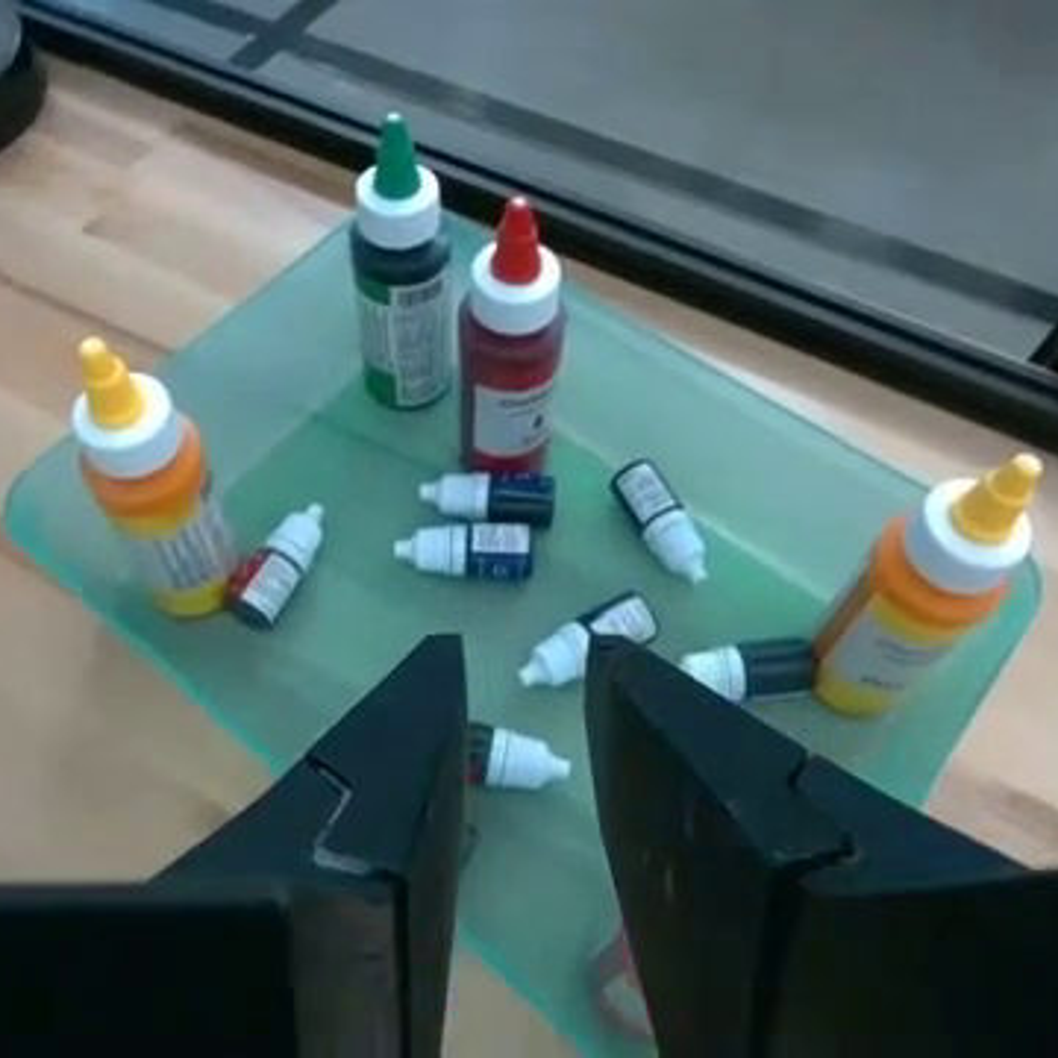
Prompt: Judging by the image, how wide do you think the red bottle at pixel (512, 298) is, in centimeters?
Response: 3.2 centimeters

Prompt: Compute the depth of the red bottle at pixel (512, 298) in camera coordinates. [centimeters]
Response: 28.4 centimeters

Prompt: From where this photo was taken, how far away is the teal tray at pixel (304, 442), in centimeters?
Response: 37.4 centimeters

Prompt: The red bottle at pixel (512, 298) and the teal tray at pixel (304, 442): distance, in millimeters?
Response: 123 millimeters

